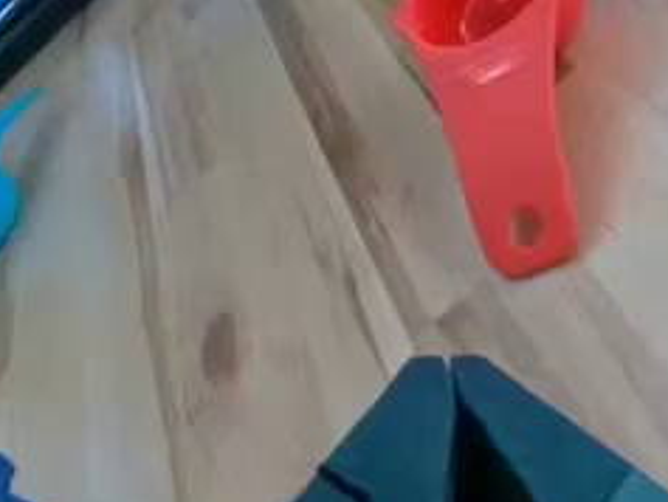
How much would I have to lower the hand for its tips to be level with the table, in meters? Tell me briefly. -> The tips are 0.101m up.
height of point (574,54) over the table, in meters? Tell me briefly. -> Its height is 0.000m.
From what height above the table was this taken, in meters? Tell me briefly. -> The camera is at 0.181m.
